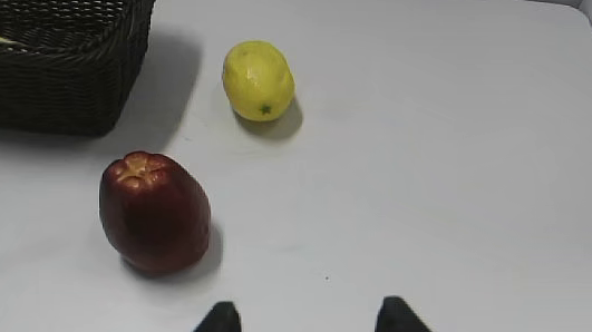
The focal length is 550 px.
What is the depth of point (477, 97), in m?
0.468
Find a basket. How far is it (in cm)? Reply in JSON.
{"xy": [47, 64], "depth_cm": 36.9}
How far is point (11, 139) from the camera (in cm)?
43.9
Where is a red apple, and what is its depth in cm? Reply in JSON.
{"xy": [155, 212], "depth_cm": 31.8}
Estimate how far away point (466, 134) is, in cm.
43.7
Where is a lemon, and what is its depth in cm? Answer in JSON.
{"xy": [258, 79], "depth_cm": 41.3}
